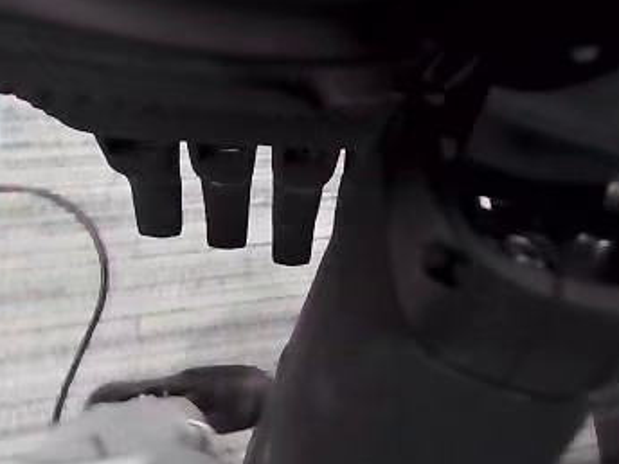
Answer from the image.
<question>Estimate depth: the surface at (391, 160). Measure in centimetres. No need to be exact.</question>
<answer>7 cm</answer>
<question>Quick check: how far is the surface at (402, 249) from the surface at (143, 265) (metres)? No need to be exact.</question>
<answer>0.58 m</answer>
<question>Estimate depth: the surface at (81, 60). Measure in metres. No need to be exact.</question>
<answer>0.06 m</answer>
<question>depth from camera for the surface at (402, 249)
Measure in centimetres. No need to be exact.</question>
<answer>7 cm</answer>
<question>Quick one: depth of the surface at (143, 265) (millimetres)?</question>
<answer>616 mm</answer>
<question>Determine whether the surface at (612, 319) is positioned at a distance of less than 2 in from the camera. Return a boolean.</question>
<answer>false</answer>
